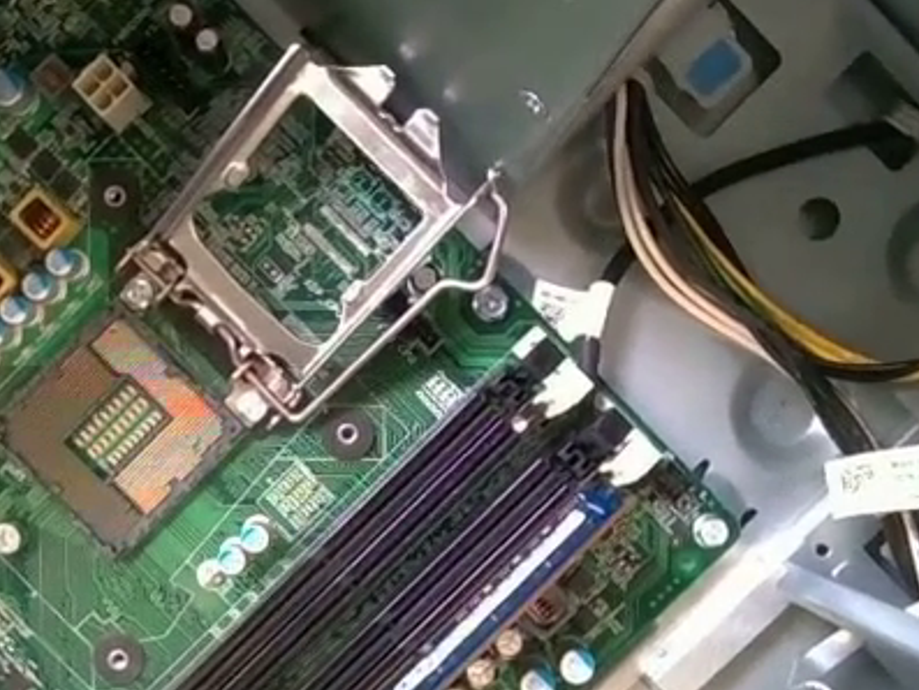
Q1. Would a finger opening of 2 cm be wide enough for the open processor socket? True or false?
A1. false

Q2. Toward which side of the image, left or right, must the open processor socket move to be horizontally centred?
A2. right

